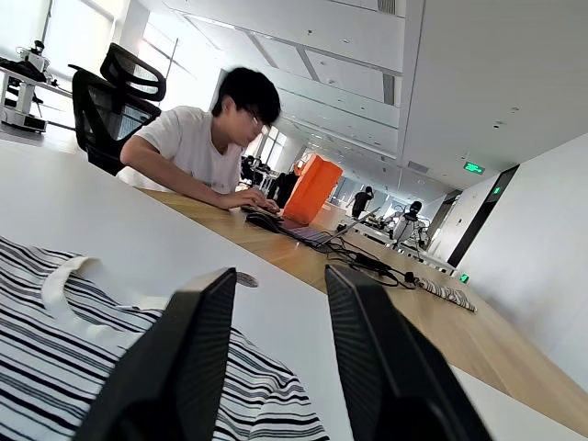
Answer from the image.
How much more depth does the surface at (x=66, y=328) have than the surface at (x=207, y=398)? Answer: ~12.3 centimeters.
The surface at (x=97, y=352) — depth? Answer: ~18.6 centimeters.
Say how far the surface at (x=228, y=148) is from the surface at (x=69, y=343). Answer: ~82.6 centimeters.
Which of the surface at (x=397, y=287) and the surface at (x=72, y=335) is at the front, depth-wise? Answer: The surface at (x=72, y=335).
